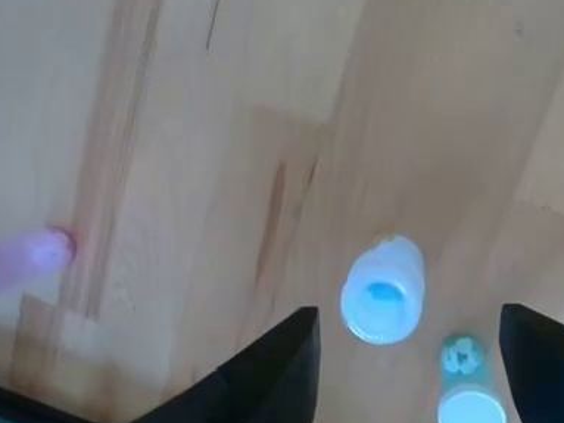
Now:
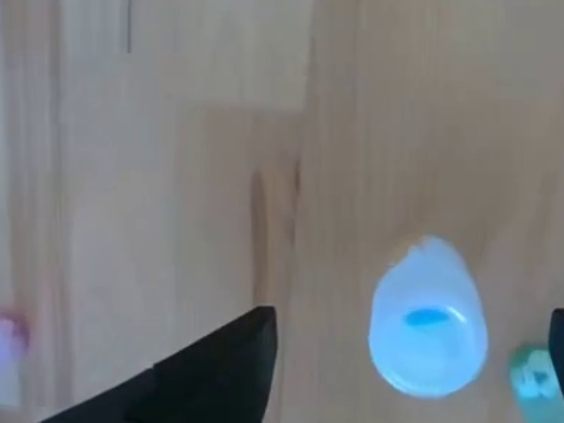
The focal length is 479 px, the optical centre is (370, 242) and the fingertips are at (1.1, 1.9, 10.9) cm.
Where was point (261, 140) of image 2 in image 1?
[291, 141]
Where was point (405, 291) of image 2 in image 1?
[373, 269]
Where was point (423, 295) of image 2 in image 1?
[385, 275]
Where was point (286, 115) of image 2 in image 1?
[314, 125]
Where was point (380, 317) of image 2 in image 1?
[351, 284]
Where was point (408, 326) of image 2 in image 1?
[370, 294]
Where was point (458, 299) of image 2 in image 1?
[410, 284]
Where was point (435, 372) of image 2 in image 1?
[381, 327]
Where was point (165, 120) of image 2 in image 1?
[223, 110]
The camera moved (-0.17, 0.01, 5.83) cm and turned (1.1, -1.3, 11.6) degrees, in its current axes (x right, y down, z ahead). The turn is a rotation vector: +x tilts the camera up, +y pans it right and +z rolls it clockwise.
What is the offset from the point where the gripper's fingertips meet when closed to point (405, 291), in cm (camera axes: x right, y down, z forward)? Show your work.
Match in image 1: (373, 269)
Lens distortion: small
Without the rotation = (373, 269) rotated by (-1.1, 1.3, -11.6) degrees = (390, 276)
Disparity in x = 390 - 405 = -15 px
Pixels from centre = 390 - 370 = 20 px
Depth = (focal length × move right - pixels from centre × move ahead) / disparity = (479 × (-0.17) - 20 × 5.83) / (-15) = (-81.43 - 116.6) / (-15) = -198.03 / (-15) = 13.2 cm
Right of the camera = (x - centre x) × depth / focal length = (405 - 370) × 13.2 / 479 = 1.0 cm
Down from the camera = (y - centre y) × depth / focal length = (291 - 242) × 13.2 / 479 = 1.4 cm
From the fingertips = (right, down, depth) - fingertips = (1.0, 1.4, 13.2) - (1.1, 1.9, 10.9) = (-0.1, -0.5, 2.3) cm
If I closed now, would that point be between the fingertips? no
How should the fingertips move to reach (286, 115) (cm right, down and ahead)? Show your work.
Match in image 1: (314, 125)
Lens distortion: small
Without the rotation = (314, 125) rotated by (-1.1, 1.3, -11.6) degrees = (304, 147)
Disparity in y = 147 - 115 = 32 px
Pixels from centre = 147 - 242 = -95 px
Depth = (focal length × move down - pixels from centre × move ahead) / disparity = (479 × 0.01 - (-95) × 5.83) / 32 = (4.79 - (-553.85)) / 32 = 558.64 / 32 = 17.5 cm
Right of the camera = (x - centre x) × depth / focal length = (286 - 370) × 17.5 / 479 = -3.1 cm
Down from the camera = (y - centre y) × depth / focal length = (115 - 242) × 17.5 / 479 = -4.6 cm
From the fingertips = (right, down, depth) - fingertips = (-3.1, -4.6, 17.5) - (1.1, 1.9, 10.9) = (-4.2, -6.5, 6.6) cm
If I closed now, would that point be between the fingertips? no
